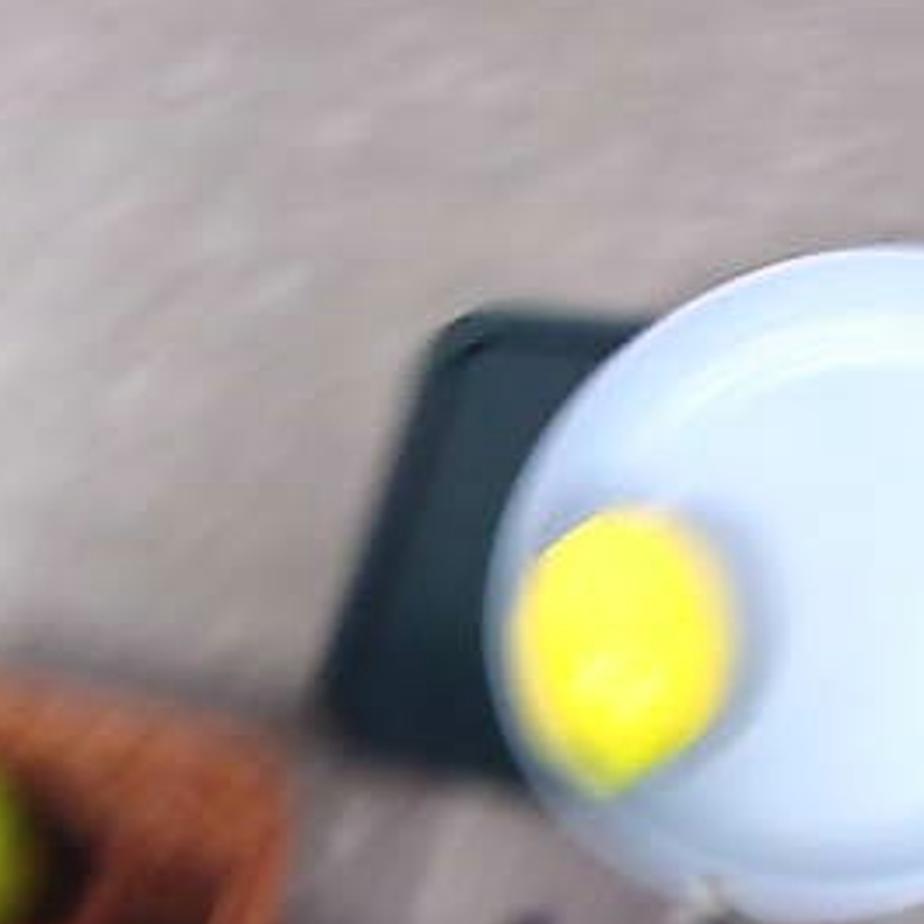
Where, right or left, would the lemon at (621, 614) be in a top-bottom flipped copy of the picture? Right.
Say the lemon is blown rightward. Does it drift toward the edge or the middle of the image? The edge.
